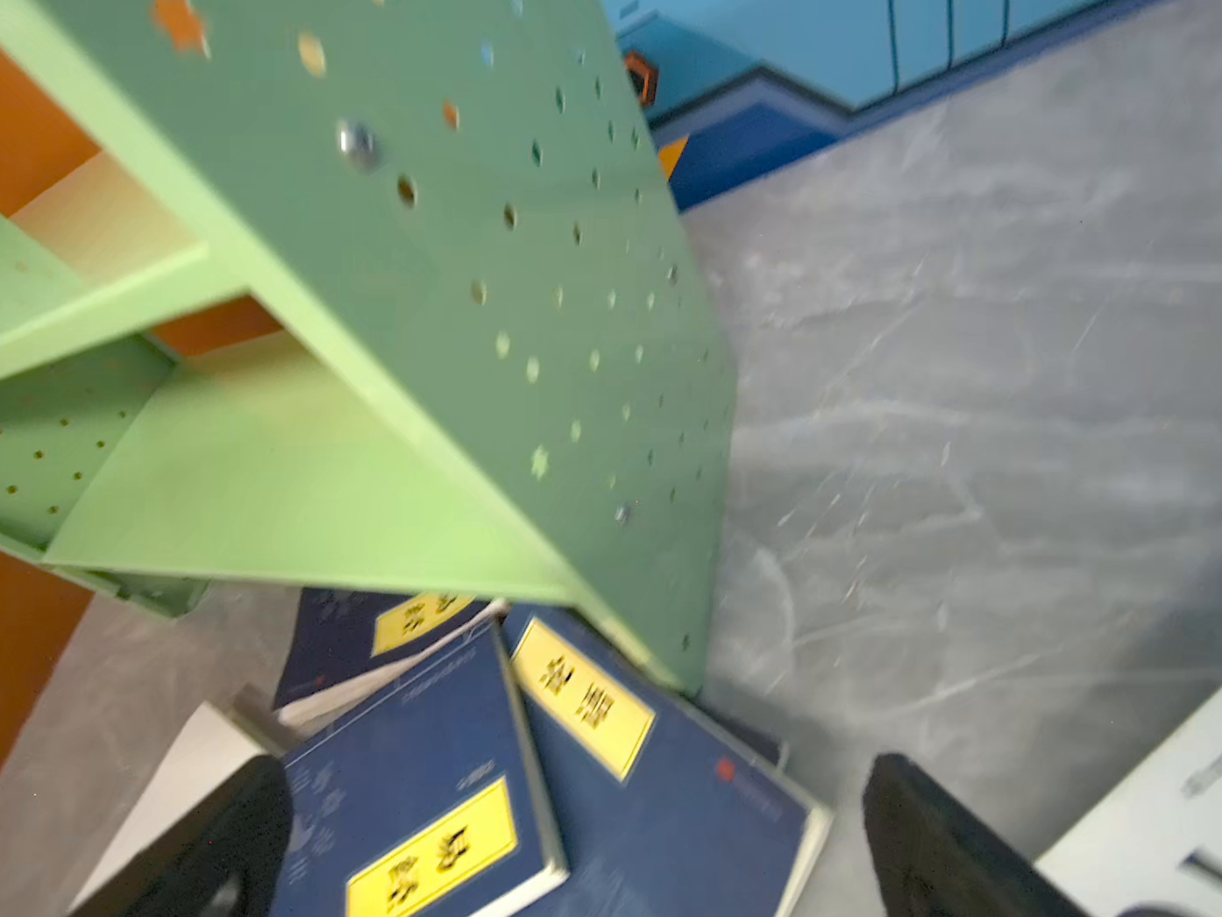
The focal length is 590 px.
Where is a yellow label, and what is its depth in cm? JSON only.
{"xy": [467, 838], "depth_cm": 27.2}
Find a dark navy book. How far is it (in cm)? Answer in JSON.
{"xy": [695, 834], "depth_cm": 24.3}
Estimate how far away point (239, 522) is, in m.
0.350
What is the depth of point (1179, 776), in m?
0.179
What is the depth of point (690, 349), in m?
0.313
